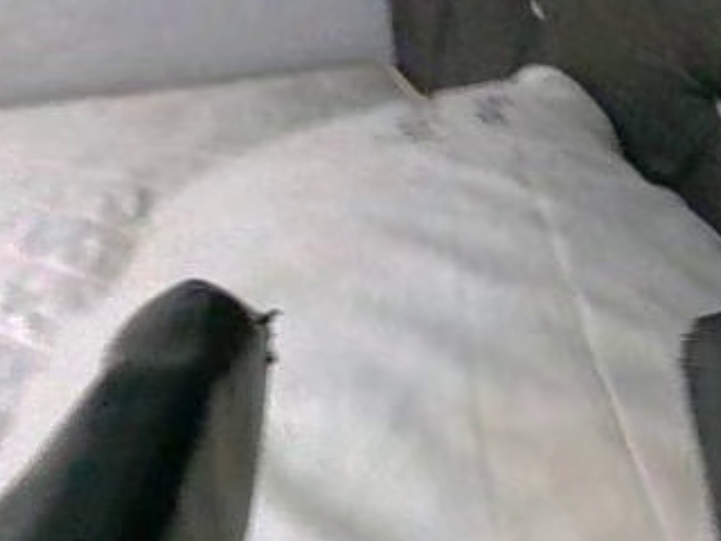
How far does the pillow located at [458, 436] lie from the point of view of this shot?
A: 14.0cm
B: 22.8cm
B
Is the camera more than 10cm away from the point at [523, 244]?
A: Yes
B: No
A
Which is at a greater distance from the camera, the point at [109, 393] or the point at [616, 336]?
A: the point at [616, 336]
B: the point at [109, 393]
A
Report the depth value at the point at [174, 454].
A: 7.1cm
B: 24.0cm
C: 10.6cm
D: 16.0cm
A
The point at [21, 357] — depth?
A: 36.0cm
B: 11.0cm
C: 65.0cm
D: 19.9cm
C
